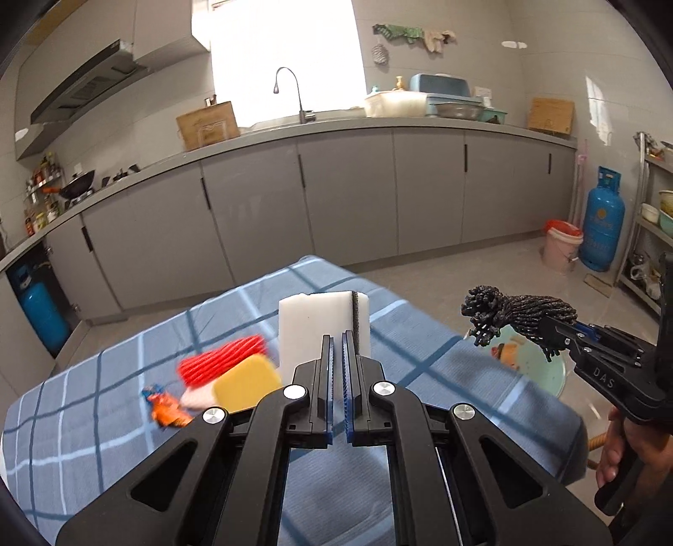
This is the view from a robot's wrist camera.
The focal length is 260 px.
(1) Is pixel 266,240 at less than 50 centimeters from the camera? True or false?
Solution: false
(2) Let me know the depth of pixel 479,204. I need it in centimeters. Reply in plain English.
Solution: Measured from the camera, pixel 479,204 is 126 centimeters away.
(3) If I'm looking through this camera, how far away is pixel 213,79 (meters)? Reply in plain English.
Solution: Seen from the camera, pixel 213,79 lies at a depth of 1.14 meters.
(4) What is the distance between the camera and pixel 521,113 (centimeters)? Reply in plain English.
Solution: Pixel 521,113 sits 148 centimeters from the camera.
